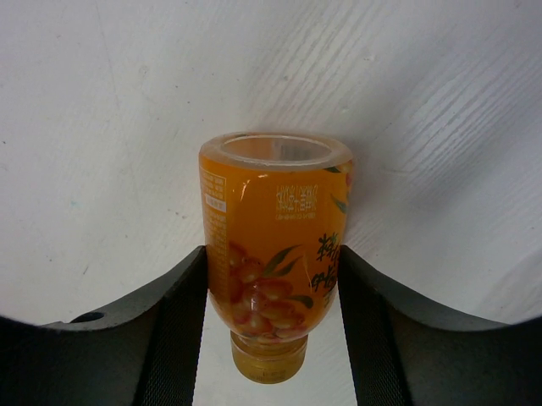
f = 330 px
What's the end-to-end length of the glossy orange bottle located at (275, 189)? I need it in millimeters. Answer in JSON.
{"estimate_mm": 113}
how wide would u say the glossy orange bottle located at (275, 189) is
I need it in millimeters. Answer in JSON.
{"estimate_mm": 50}
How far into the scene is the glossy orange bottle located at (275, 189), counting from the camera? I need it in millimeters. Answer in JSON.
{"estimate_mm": 107}
